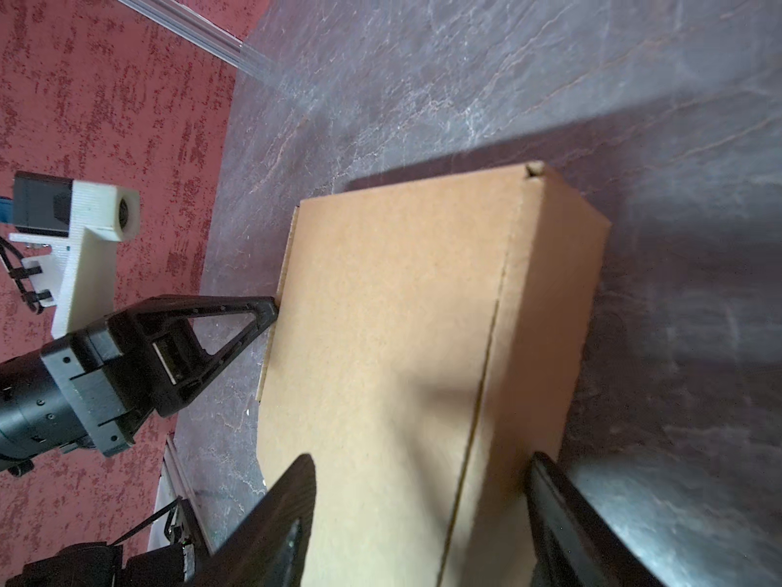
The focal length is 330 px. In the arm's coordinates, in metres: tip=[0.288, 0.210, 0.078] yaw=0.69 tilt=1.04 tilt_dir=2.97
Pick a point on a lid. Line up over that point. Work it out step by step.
Lid: at (395, 329)
Spot straight below the gripper: (426, 469)
Offset right in the picture ≈ -0.018 m
Offset up in the picture ≈ 0.041 m
Picture right, in the arm's axes = (cos(yaw), sin(yaw)) = (cos(0.69), sin(0.69)) = (0.771, 0.637)
Picture up, in the arm's axes = (-sin(yaw), cos(yaw)) = (-0.637, 0.771)
Move = offset right × picture right + offset up × picture up = -0.018 × (0.771, 0.637) + 0.041 × (-0.637, 0.771) = (-0.040, 0.020) m
New position = tip + move = (0.288, 0.210) + (-0.040, 0.020) = (0.248, 0.230) m
Length of the move = √((-0.040)² + 0.020²) = 0.045 m
Lined up before moving (within 0.02 m)? 0.045 ≥ 0.02, so no
